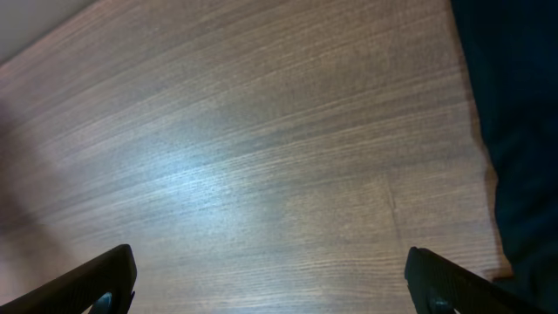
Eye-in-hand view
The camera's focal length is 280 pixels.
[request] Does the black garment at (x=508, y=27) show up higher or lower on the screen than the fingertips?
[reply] Higher.
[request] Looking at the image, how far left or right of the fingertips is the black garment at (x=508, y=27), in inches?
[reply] Right 6.5 in.
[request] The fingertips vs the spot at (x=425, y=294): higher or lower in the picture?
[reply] Higher.
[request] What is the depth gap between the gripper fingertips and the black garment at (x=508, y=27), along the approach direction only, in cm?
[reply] 15.1 cm.
